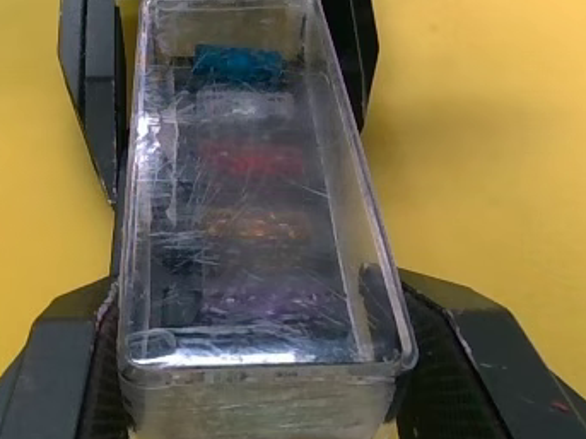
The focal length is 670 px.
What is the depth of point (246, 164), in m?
0.113
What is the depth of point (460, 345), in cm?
7.2
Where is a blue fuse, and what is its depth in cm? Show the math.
Position in the image: (217, 64)
Edges: (193, 66), (282, 68)
Apparent size = √((282 − 193)² + (68 − 66)²) = 89 px
True size ≈ 1.8 cm
Distance from the camera = focal length × true size / apparent size = 670 × 1.8 / 89 = 13.6 cm
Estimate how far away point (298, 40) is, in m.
0.137
